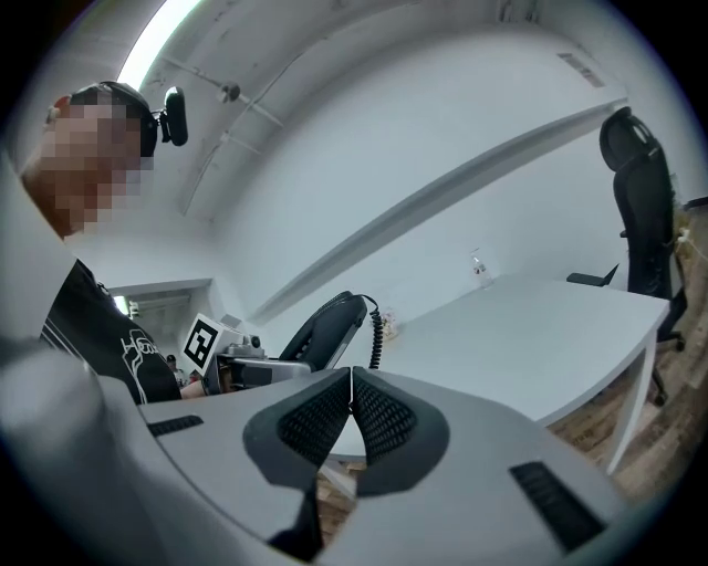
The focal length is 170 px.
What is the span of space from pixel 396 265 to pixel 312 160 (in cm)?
111.0

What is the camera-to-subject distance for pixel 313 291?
1.475 m

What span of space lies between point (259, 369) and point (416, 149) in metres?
1.331

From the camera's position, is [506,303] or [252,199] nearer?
[506,303]

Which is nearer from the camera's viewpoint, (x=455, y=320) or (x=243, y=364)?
(x=243, y=364)

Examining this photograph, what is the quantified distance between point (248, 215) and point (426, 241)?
1.746m

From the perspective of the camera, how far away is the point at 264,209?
143.1cm

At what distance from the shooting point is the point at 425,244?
107.6 cm

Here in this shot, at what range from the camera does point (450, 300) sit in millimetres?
1032

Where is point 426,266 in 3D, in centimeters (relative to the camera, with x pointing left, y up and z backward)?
(-48.9, 10.8, -108.5)

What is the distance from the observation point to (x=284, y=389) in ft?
0.244

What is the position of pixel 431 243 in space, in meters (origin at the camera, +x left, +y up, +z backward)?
(-0.523, 0.265, -1.058)

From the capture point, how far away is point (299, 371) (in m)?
0.156

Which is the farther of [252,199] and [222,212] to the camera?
[222,212]

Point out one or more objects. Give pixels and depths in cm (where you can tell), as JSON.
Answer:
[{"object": "table", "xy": [521, 327]}, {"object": "handset", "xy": [331, 327], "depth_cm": 18.7}]

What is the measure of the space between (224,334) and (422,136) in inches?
55.42

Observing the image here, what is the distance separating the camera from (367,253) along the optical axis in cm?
124.7

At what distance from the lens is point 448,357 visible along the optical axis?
474mm
